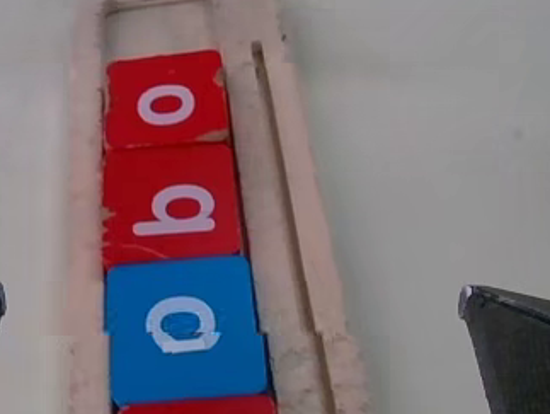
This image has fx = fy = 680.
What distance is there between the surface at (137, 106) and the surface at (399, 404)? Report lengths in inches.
4 inches
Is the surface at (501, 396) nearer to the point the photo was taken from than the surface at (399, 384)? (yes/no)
Yes
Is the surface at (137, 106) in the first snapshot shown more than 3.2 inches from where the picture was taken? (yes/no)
Yes
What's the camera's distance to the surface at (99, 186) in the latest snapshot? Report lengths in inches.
6 inches
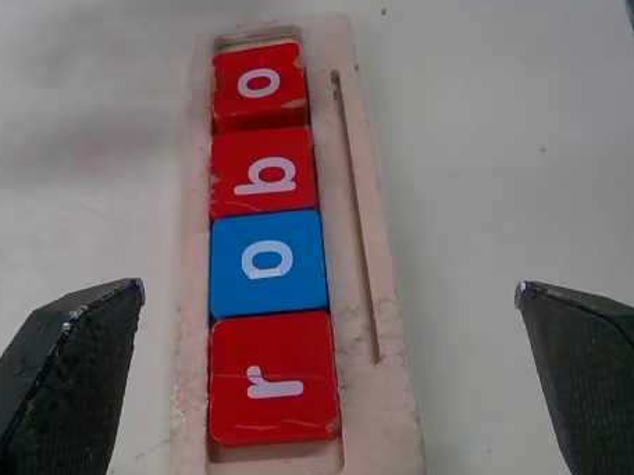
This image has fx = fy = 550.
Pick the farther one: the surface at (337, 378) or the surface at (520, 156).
The surface at (520, 156)
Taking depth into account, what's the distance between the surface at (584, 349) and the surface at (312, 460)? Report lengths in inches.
3 inches
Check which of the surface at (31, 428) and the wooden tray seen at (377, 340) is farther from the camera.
The wooden tray seen at (377, 340)
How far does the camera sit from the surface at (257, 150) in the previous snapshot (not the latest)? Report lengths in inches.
7 inches
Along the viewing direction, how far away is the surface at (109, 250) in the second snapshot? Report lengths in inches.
7 inches
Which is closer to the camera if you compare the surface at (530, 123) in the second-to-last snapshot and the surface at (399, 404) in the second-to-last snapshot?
The surface at (399, 404) in the second-to-last snapshot
